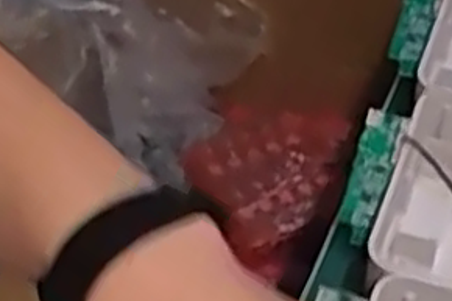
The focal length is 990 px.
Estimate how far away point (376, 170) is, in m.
0.514
